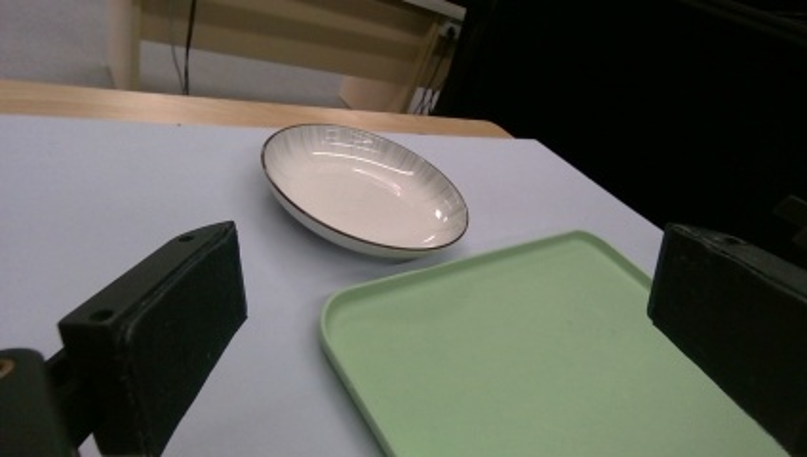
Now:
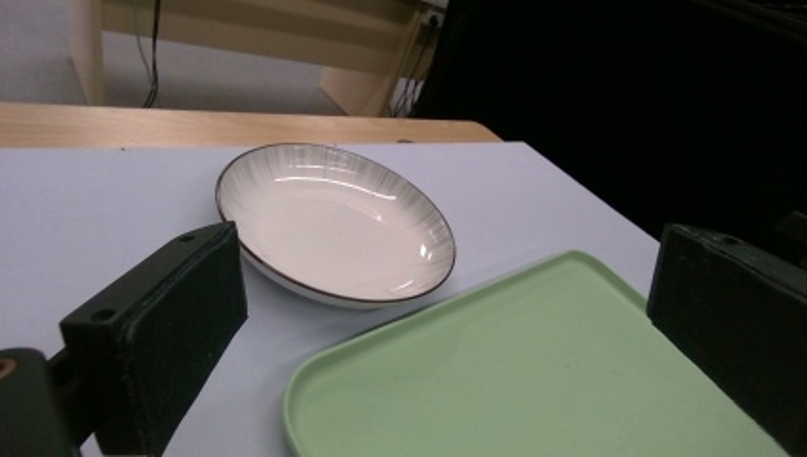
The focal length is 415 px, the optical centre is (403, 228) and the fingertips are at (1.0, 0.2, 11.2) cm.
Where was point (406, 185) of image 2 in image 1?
[424, 164]
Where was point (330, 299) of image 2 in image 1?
[361, 246]
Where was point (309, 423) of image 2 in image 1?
[342, 342]
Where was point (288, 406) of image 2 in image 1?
[326, 321]
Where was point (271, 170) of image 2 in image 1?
[305, 145]
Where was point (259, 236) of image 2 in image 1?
[296, 198]
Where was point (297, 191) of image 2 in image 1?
[328, 164]
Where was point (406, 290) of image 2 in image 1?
[426, 243]
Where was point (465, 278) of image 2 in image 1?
[478, 246]
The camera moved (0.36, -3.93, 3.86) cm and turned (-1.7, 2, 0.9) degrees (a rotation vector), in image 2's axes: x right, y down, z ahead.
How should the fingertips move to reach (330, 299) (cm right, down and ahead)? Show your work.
In image 1: (361, 246)
Lens distortion: small
Corrected for the turn = (361, 246) rotated by (1.7, -2, -0.9) degrees = (347, 234)
Disparity in y = 234 − 299 = -65 px
Pixels from centre = 234 − 228 = 6 px
Depth = (focal length × move down − pixels from centre × move ahead) ÷ disparity = (415 × (-3.93) − 6 × 3.86) ÷ (-65) = (-1630.95 − 23.16) ÷ (-65) = -1654.11 ÷ (-65) = 25.4 cm
Right of the camera = (x − centre x) × depth ÷ focal length = (330 − 403) × 25.4 ÷ 415 = -4.5 cm
Down from the camera = (y − centre y) × depth ÷ focal length = (299 − 228) × 25.4 ÷ 415 = 4.3 cm
From the fingertips = (right, down, depth) − fingertips = (-4.5, 4.3, 25.4) − (1.0, 0.2, 11.2) = (-5.5, 4.1, 14.2) cm
If I closed now, would that point be between the fingertips? no
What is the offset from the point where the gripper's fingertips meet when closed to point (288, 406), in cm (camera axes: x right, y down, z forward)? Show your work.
In image 1: (326, 321)
Lens distortion: small
Corrected for the turn = (326, 321) rotated by (1.7, -2, -0.9) degrees = (313, 310)
Disparity in y = 310 − 406 = -96 px
Pixels from centre = 310 − 228 = 82 px
Depth = (focal length × move down − pixels from centre × move ahead) ÷ disparity = (415 × (-3.93) − 82 × 3.86) ÷ (-96) = (-1630.95 − 316.52) ÷ (-96) = -1947.47 ÷ (-96) = 20.3 cm
Right of the camera = (x − centre x) × depth ÷ focal length = (288 − 403) × 20.3 ÷ 415 = -5.6 cm
Down from the camera = (y − centre y) × depth ÷ focal length = (406 − 228) × 20.3 ÷ 415 = 8.7 cm
From the fingertips = (right, down, depth) − fingertips = (-5.6, 8.7, 20.3) − (1.0, 0.2, 11.2) = (-6.6, 8.5, 9.1) cm
If I closed now, would that point be between the fingertips? no
